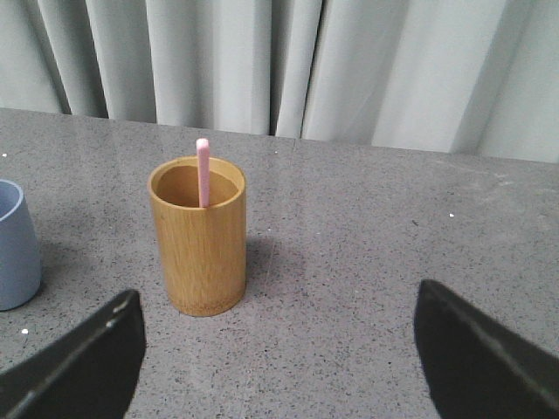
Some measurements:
What lateral correction lines the TCP up with the blue cup? I need it in inches. Roughly is fine.

9 inches to the left

Where along the depth axis is the blue cup, counting from the camera? I need it in inches. Roughly is fine.

15 inches

